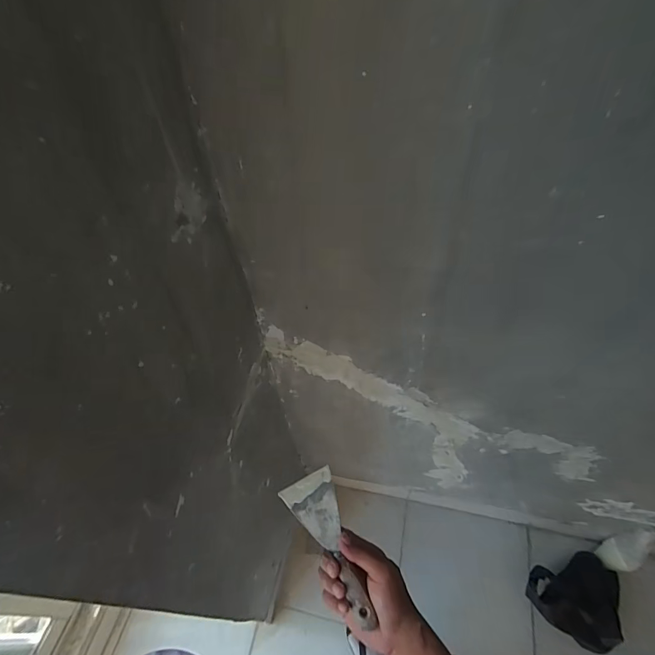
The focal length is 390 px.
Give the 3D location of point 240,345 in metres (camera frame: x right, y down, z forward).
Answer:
(-0.140, 0.028, 0.634)

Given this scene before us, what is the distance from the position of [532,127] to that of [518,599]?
153.9cm

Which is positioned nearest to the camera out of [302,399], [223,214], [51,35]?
[51,35]

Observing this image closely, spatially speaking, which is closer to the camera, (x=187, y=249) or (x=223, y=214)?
(x=187, y=249)

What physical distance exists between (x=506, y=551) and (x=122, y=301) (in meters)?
1.526

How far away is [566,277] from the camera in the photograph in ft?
1.635

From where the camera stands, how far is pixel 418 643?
412 millimetres

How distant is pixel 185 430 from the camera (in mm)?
502

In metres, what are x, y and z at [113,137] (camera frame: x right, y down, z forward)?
(-0.172, -0.153, 0.317)

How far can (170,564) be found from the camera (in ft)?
1.657

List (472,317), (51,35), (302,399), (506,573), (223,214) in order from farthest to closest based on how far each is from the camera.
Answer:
(506,573)
(302,399)
(472,317)
(223,214)
(51,35)

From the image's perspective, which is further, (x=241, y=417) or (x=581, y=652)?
(x=581, y=652)

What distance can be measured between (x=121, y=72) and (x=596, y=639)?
156.6cm

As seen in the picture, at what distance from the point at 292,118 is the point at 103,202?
20.1 centimetres

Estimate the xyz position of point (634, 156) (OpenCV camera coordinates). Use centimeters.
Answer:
(29.5, -16.4, 37.9)

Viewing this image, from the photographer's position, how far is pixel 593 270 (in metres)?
0.494

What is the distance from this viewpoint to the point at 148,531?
450mm

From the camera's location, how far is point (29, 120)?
0.809 ft

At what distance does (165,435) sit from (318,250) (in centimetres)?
29.2

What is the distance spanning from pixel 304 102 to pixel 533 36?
0.651 feet

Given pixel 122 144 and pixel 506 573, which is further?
pixel 506 573

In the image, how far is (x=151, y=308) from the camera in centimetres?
39.7

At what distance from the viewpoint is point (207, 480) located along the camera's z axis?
1.945 feet
